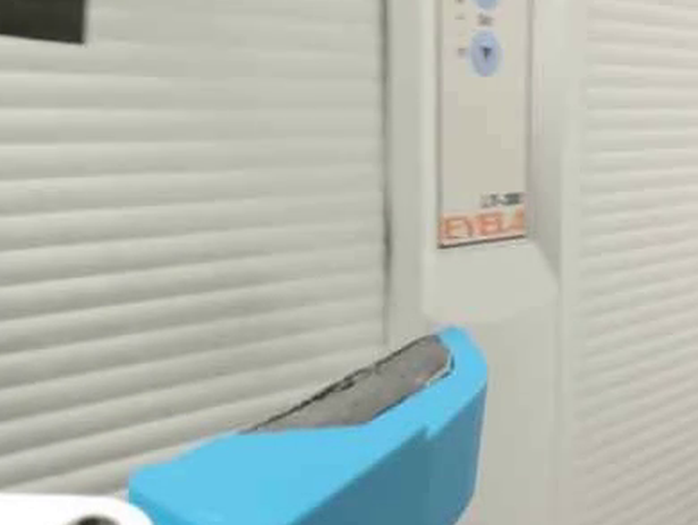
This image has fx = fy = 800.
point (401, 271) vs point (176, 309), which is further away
Point (401, 271) is further.

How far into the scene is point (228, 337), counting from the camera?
18.6 centimeters or so.

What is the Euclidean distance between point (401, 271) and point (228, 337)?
5.0 centimeters

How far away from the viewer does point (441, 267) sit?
Estimated at 22.2 centimeters.

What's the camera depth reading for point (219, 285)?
Approximately 18.4 centimeters.

